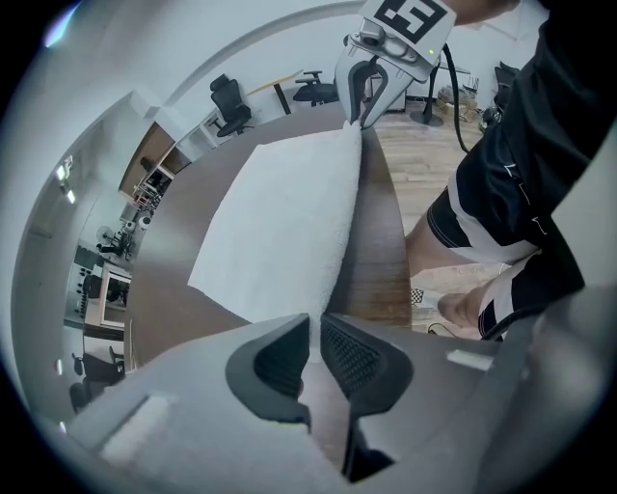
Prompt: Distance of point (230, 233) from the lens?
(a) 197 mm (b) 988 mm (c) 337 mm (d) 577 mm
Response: a

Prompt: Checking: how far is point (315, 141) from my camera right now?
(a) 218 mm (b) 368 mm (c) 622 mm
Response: a

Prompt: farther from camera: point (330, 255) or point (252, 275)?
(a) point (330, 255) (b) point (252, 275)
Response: b

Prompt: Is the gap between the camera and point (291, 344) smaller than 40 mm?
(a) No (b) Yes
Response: a

